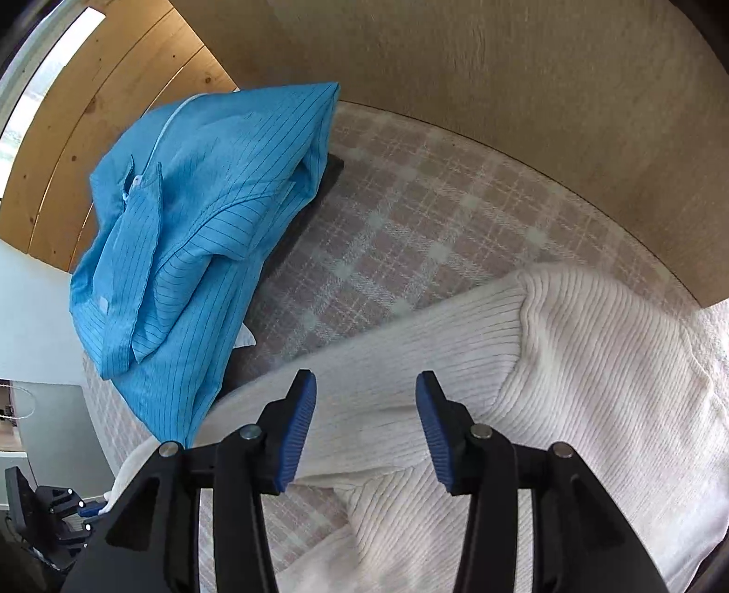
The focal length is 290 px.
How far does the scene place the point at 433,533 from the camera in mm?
123

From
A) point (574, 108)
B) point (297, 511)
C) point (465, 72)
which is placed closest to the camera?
point (574, 108)

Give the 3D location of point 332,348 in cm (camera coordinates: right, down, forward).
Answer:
(-1.9, 3.1, 16.9)

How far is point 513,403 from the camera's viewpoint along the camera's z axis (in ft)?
0.414

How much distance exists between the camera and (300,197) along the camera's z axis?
6.35 inches

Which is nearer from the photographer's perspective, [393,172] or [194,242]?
[194,242]

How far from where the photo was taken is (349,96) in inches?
8.02

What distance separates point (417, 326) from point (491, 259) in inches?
2.16

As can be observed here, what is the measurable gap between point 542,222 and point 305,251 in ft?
0.493

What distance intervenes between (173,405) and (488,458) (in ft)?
0.577

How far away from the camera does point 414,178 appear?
17.0 centimetres

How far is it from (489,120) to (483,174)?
0.132ft

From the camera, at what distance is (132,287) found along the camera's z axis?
139mm

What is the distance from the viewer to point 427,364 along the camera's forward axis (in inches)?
5.78

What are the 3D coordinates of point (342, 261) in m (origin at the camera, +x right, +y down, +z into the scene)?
(-0.014, -0.022, 0.177)

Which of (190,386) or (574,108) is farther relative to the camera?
(190,386)

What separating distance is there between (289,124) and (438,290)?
12.2 cm

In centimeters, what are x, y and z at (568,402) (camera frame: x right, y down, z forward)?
(10.7, 5.4, 11.4)

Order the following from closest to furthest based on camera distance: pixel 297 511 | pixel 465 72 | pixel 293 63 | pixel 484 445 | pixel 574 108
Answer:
pixel 484 445 < pixel 574 108 < pixel 465 72 < pixel 297 511 < pixel 293 63

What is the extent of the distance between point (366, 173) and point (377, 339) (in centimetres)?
11.1

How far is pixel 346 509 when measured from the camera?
0.474ft

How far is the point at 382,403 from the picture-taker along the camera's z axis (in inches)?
5.96
